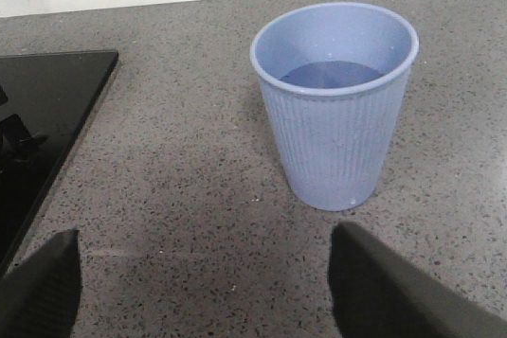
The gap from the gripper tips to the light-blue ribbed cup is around 133 millimetres.
